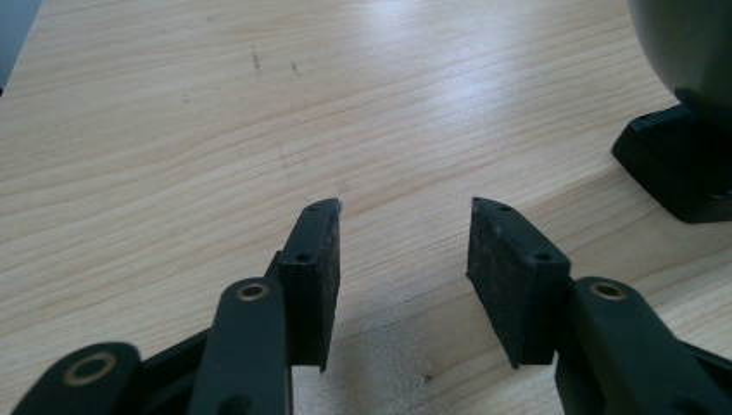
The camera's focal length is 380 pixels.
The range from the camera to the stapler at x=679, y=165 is 13.6 cm.
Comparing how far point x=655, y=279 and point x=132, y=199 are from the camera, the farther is point x=132, y=199.
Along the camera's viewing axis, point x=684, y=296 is 12.2 cm out.
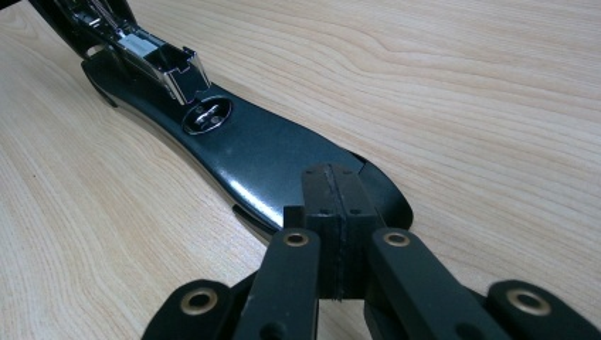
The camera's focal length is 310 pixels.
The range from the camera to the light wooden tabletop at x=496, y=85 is 16.0 cm.
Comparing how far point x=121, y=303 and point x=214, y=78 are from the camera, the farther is point x=214, y=78.
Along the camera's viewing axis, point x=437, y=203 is 12.5 cm out.
